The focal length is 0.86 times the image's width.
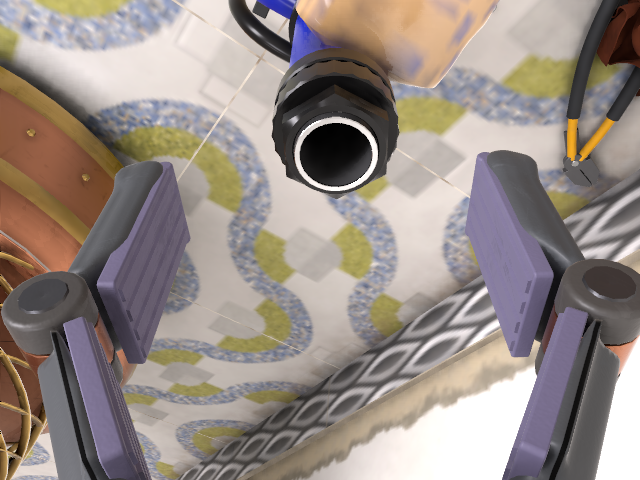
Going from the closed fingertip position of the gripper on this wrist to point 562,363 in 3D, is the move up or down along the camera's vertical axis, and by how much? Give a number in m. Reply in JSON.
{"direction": "down", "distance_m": 0.025}

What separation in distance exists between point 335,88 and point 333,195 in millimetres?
35

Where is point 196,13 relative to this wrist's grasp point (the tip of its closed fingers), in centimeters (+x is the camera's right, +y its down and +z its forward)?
(-11.5, -20.3, 37.3)

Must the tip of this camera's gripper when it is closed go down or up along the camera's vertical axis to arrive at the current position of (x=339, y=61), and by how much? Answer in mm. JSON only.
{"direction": "up", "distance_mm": 50}

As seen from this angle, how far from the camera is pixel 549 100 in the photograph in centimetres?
54.4

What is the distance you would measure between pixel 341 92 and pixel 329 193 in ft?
0.109

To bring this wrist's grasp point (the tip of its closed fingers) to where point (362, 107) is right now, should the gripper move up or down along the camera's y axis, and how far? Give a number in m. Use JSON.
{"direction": "up", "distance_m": 0.033}

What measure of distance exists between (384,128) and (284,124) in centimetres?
3.0

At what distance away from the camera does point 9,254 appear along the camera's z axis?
18.02 inches

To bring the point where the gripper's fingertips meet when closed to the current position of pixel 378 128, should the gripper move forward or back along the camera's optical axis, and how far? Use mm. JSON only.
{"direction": "forward", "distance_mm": 29}

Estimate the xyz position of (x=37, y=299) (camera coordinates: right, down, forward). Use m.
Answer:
(-0.050, 0.011, 0.098)

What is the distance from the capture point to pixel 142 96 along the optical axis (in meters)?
0.577

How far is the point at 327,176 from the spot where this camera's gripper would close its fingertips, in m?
0.045

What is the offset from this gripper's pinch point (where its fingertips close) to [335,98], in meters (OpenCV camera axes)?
(0.003, -0.035, 0.024)

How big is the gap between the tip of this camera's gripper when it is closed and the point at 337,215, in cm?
54.1

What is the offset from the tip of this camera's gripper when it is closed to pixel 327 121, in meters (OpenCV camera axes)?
(0.001, -0.028, 0.025)

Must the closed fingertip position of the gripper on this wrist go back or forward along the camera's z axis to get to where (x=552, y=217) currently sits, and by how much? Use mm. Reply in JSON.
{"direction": "back", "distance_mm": 24}

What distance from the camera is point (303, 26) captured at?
0.225 m

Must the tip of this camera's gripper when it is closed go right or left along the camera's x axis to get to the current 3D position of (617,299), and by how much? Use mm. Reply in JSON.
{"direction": "right", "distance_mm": 49}

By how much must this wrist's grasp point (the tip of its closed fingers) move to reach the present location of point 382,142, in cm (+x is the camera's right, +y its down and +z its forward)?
(1.8, -2.4, 3.2)
